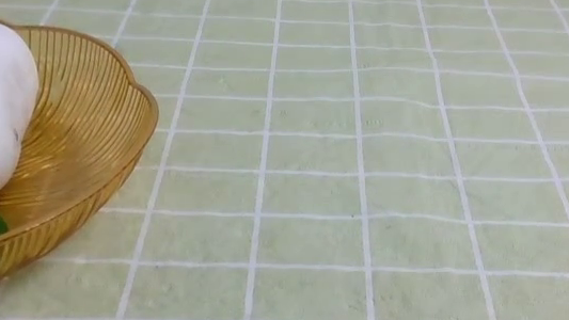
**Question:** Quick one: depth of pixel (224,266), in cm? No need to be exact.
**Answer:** 40 centimetres

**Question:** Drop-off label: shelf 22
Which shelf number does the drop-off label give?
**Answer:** Shelf 22

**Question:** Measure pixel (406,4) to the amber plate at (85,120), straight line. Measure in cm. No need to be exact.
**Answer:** 28 centimetres

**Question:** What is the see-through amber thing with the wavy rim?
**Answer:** It's a ribbed dish or shallow bowl.

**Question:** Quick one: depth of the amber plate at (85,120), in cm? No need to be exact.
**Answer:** 47 centimetres

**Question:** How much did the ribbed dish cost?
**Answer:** Can't tell from the photo.

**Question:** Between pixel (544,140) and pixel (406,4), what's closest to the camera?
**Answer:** pixel (544,140)

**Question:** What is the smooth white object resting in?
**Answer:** It is resting in the ribbed, golden-brown dish.

